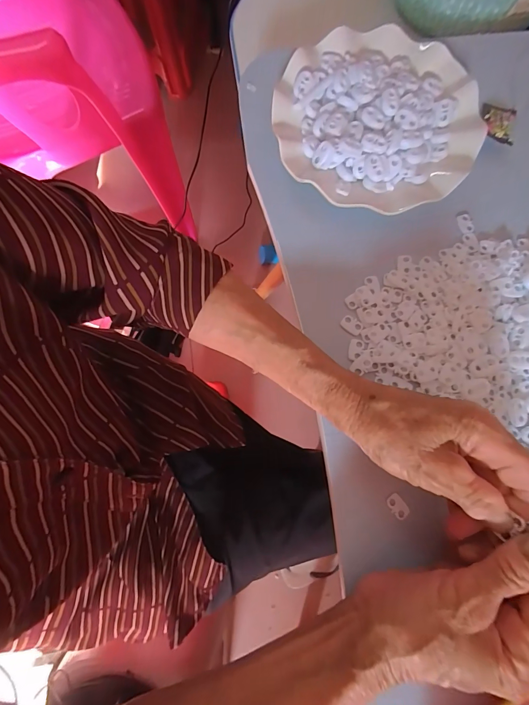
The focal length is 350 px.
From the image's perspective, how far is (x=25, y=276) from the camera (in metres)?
0.215

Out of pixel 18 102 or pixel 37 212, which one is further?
pixel 18 102

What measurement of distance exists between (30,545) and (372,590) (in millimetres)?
223

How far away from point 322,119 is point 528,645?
385 millimetres

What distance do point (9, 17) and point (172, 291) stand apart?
114.2 centimetres

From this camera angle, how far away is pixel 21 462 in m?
0.208

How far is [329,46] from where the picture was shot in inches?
12.39

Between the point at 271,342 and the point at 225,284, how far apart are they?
0.198 feet

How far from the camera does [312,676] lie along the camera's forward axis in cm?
19.7

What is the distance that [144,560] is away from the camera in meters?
0.350

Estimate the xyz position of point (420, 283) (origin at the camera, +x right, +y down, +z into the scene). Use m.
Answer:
(0.132, -0.059, 0.294)

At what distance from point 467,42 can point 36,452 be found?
0.513 m

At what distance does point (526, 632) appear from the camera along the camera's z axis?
18.3 cm

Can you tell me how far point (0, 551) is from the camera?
0.670 ft

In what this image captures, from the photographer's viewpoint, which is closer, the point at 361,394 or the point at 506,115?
the point at 361,394

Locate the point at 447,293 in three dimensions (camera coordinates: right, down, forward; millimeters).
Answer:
(152, -49, 288)

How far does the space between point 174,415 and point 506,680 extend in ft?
1.025

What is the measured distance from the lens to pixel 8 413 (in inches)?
8.22

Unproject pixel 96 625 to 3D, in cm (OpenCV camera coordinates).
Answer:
(-16.9, 27.6, 34.9)

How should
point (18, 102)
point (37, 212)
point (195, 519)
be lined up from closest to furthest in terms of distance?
1. point (37, 212)
2. point (195, 519)
3. point (18, 102)

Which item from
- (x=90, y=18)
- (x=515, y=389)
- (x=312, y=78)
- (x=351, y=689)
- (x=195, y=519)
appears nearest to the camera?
(x=351, y=689)

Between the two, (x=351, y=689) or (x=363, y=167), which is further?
(x=363, y=167)

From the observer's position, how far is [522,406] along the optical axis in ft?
0.888
